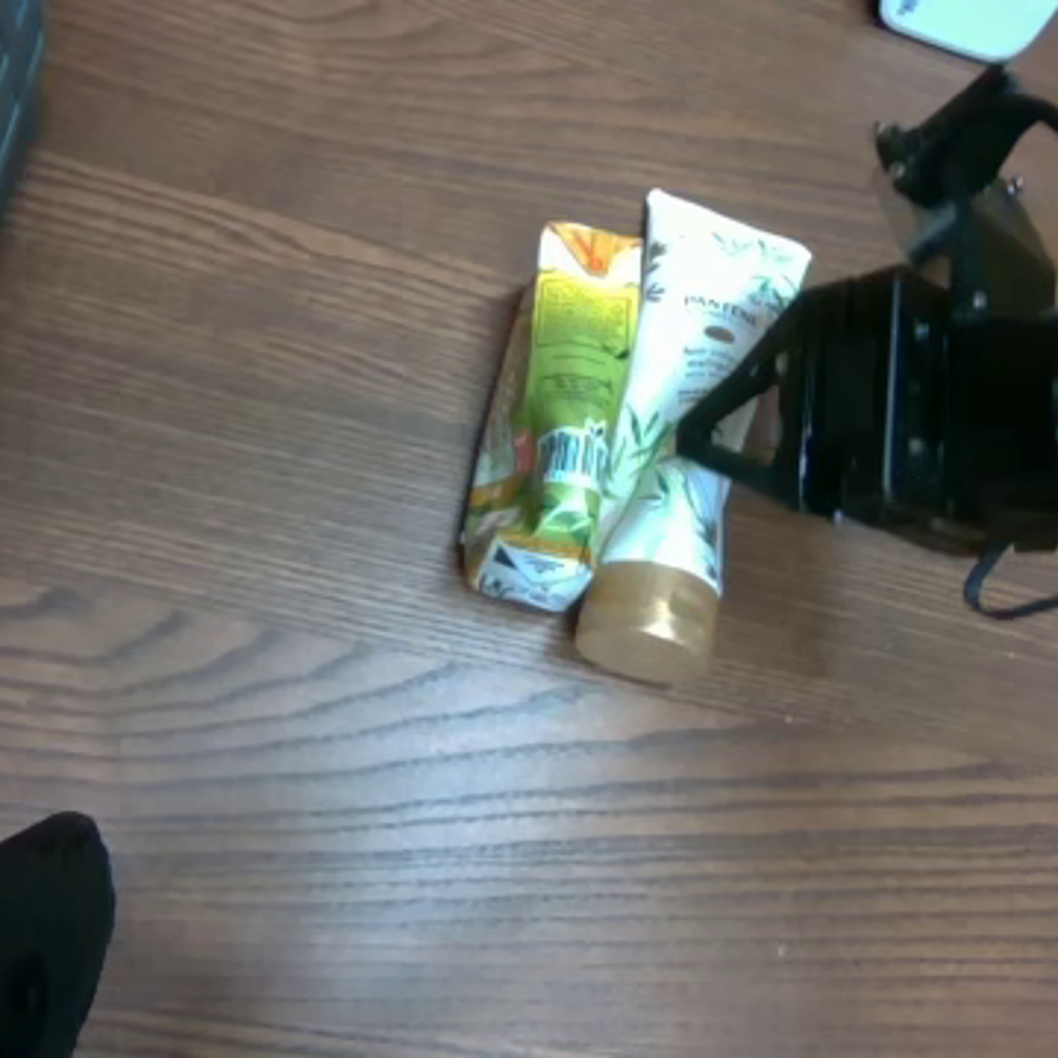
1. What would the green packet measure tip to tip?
13.9 centimetres
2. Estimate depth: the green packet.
31.1 centimetres
